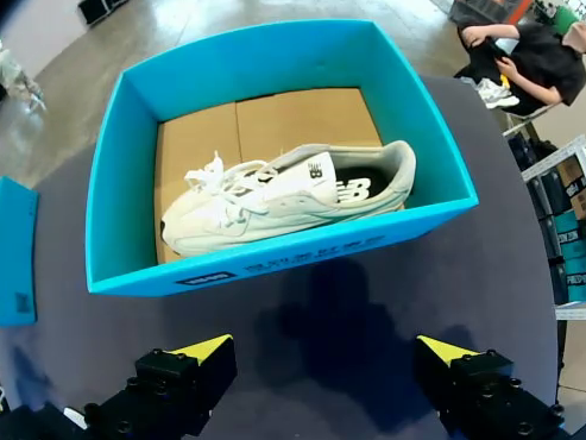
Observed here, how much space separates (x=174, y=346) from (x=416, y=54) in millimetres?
2356

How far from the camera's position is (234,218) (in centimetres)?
23.3

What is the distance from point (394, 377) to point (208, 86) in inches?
19.55

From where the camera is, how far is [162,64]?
267 mm

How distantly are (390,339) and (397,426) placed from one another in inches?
5.46

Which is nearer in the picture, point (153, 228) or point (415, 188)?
point (415, 188)

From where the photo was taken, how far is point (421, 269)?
302 mm

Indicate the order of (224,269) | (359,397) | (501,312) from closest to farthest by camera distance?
(224,269) < (359,397) < (501,312)

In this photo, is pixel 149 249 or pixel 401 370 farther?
pixel 149 249

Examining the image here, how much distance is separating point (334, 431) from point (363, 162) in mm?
345

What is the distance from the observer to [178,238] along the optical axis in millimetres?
252

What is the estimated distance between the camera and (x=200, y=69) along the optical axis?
30.0cm

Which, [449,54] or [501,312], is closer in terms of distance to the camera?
[501,312]

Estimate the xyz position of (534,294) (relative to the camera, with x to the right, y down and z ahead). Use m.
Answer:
(0.432, 0.121, 0.278)

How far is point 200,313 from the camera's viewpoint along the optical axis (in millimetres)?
295

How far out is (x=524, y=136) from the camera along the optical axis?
93.8 cm

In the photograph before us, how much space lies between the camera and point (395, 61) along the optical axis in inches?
9.91

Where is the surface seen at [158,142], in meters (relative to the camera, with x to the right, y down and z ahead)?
(-0.227, -0.135, 0.364)

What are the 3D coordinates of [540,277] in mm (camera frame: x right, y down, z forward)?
(458, 92, 286)

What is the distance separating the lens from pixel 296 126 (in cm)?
36.2

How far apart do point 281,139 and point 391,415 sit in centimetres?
42.4

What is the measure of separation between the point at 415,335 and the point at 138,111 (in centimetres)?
51.4

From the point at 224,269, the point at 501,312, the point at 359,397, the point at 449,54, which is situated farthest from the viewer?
the point at 449,54
